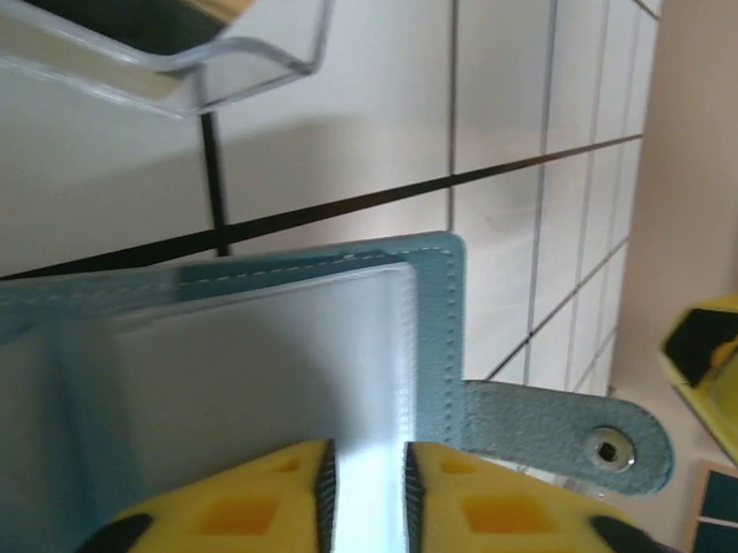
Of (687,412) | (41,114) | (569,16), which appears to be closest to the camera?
(41,114)

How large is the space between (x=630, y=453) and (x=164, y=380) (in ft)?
0.317

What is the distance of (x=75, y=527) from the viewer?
7.6cm

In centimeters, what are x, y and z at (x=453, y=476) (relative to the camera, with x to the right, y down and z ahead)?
(1.3, 3.0, 7.4)

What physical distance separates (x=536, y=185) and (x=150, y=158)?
208 mm

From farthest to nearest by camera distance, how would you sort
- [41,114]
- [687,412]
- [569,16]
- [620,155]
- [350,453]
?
[687,412] > [620,155] > [569,16] > [350,453] > [41,114]

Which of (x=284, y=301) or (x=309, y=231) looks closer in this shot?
(x=284, y=301)

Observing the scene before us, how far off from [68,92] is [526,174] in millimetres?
204

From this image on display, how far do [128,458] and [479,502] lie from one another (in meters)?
0.054

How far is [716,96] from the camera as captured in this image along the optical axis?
0.484m

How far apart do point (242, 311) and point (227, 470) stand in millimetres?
25

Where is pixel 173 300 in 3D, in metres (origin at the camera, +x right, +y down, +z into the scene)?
(-0.032, 0.004, 0.079)

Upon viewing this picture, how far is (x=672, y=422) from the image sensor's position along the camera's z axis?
0.585 meters

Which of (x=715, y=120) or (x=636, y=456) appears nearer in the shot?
(x=636, y=456)

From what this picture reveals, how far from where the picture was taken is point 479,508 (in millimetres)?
69

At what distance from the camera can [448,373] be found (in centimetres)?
10.9

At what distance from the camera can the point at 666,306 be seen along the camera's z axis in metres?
0.555

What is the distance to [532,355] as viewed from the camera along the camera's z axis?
0.961 ft

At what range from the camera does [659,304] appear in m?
0.558

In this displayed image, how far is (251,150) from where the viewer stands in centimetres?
10.3

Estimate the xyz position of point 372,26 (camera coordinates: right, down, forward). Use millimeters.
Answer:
(1, -65, 128)

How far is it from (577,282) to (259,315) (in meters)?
0.321

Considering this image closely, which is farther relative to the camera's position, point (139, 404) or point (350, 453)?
point (350, 453)
